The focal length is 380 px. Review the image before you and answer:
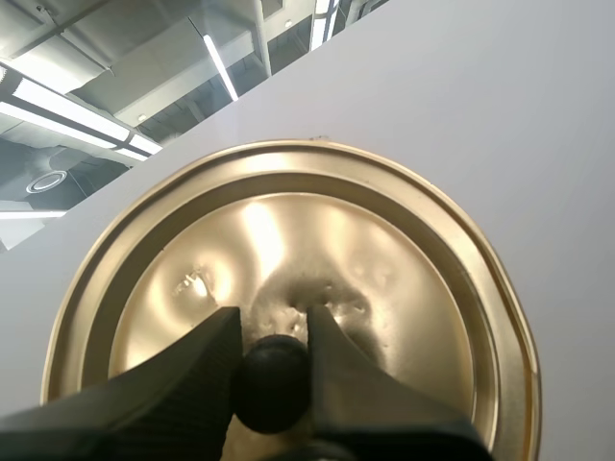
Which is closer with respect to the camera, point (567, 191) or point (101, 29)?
point (567, 191)

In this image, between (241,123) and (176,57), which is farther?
(176,57)

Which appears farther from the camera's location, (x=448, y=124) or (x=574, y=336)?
(x=448, y=124)

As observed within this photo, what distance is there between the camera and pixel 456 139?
339 millimetres

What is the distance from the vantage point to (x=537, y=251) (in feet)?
1.000

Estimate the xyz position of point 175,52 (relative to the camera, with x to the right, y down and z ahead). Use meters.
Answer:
(-0.633, -0.809, 1.690)

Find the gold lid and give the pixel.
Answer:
[328, 230]

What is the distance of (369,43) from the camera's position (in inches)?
15.02

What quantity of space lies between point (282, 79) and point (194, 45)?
1573 millimetres

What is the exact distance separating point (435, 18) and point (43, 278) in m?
0.454

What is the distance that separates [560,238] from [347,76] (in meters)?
0.242

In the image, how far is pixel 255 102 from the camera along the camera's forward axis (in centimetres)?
36.6

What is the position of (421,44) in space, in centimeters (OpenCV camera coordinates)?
(10.8, -18.7, 37.5)

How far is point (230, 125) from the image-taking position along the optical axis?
1.171 ft

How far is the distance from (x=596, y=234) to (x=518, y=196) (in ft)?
0.220

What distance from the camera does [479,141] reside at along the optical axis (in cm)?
33.7

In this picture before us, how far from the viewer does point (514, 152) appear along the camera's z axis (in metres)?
0.331

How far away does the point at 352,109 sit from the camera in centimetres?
35.6
